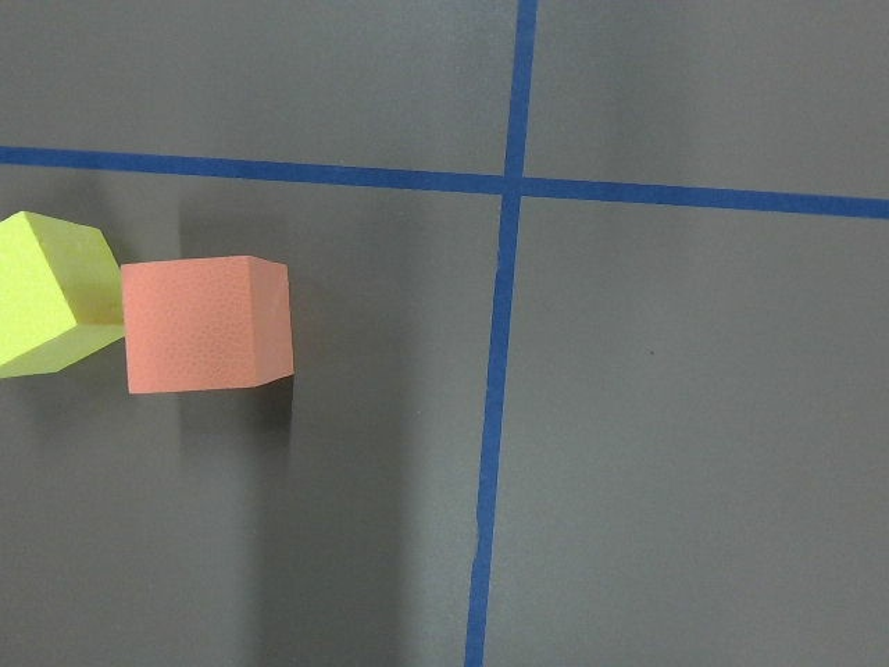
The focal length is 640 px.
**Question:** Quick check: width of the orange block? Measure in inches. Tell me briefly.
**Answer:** Maybe 3.2 inches.

